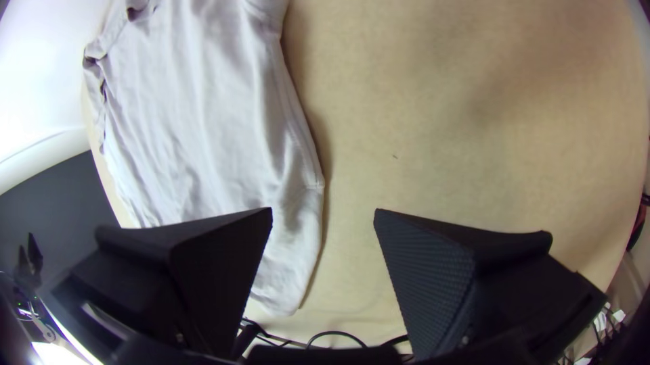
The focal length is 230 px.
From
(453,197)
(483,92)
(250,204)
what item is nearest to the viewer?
(483,92)

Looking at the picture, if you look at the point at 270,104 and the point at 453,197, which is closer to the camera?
the point at 453,197

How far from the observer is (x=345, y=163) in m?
0.164

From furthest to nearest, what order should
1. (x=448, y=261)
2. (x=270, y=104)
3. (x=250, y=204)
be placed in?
(x=250, y=204)
(x=270, y=104)
(x=448, y=261)

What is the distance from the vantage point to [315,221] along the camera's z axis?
0.188 metres

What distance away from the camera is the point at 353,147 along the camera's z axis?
158 millimetres

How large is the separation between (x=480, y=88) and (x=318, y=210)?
14.9 centimetres

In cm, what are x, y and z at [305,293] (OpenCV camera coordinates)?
(-2.1, 15.9, 23.2)

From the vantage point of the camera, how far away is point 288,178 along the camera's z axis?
17.9 cm

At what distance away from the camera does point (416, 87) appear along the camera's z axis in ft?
0.426

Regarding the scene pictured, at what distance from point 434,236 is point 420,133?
8.9 centimetres

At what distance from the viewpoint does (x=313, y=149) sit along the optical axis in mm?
167

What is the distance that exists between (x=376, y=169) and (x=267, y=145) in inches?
3.29

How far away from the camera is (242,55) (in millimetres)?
166

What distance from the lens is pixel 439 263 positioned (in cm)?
5.8

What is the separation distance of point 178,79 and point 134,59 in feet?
0.444

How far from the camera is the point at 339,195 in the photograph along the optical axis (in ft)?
0.570

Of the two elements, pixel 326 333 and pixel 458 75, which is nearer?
pixel 458 75

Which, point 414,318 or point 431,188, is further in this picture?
point 431,188

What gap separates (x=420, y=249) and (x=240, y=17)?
0.196 metres

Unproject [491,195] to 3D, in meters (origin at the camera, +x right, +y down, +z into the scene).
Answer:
(0.116, 0.029, 0.129)

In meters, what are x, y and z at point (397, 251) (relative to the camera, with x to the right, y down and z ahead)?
(0.032, 0.042, 0.090)

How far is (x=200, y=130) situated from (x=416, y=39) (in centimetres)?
20.7
